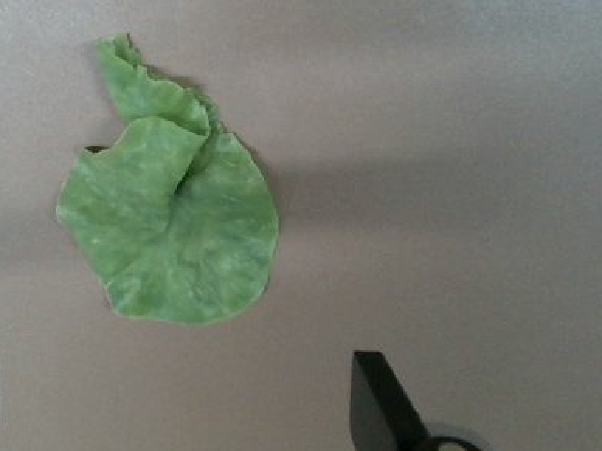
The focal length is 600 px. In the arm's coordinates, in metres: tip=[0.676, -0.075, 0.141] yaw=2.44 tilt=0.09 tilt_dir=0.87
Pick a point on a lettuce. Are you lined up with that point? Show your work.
Lettuce: pixel (171, 211)
Spot straight below the gripper: (192, 223)
Error right in the picture ≈ -0.010 m
Error up in the picture ≈ 0.007 m
Picture right, in the arm's axes = (cos(yaw), sin(yaw)) = (cos(2.44), sin(2.44)) = (-0.764, 0.645)
Picture up, in the arm's axes = (-sin(yaw), cos(yaw)) = (-0.645, -0.764)
Move = error right × picture right + error up × picture up = -0.010 × (-0.764, 0.645) + 0.007 × (-0.645, -0.764) = (0.003, -0.012) m
Target = tip + move = (0.676, -0.075) + (0.003, -0.012) = (0.679, -0.087) m
Distance to move = √(0.003² + (-0.012)²) = 0.012 m
Lined up (within 0.02 m)? 0.012 < 0.02, so yes
